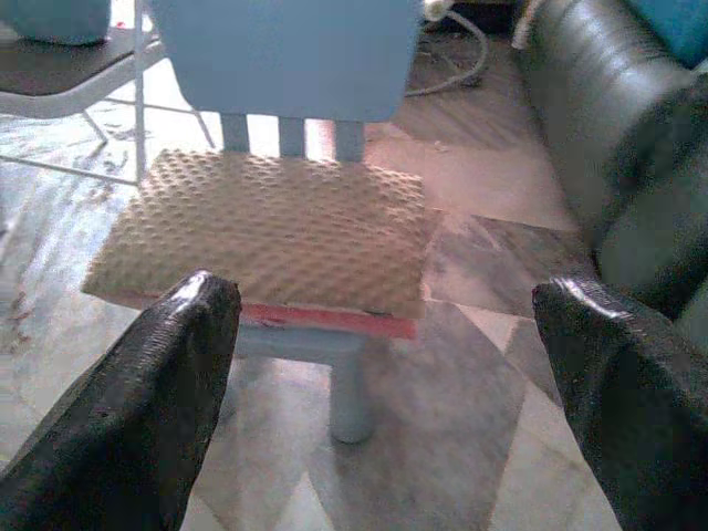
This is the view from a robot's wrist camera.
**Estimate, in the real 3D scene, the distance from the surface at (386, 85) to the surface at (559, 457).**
Straight line: 67.6 cm.

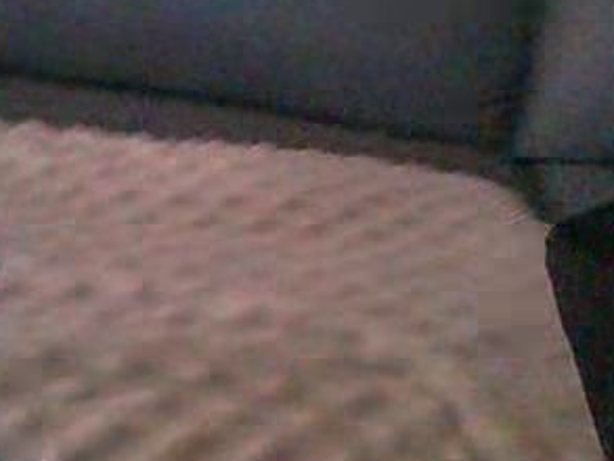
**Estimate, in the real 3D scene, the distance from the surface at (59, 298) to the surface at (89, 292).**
Straight line: 1.2 cm.

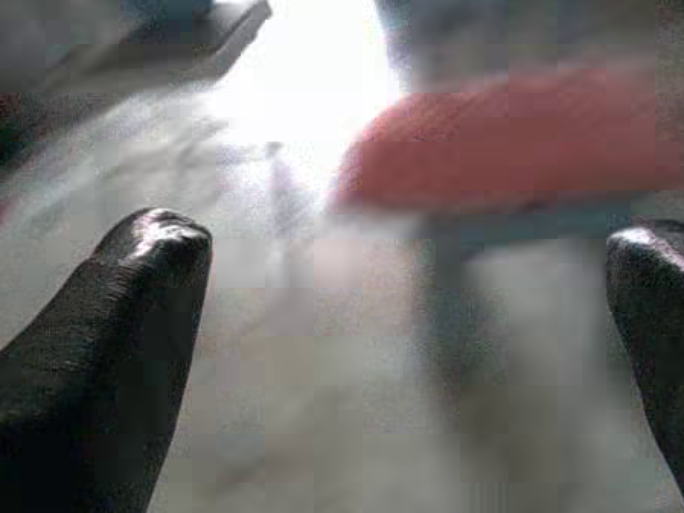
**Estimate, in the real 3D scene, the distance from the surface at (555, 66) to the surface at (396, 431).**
Straight line: 54.3 cm.

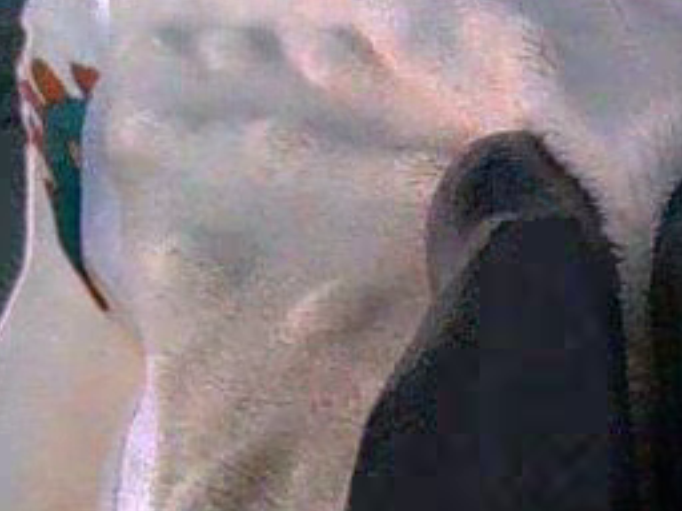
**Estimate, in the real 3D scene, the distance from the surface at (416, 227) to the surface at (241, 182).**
Straight line: 2.4 cm.

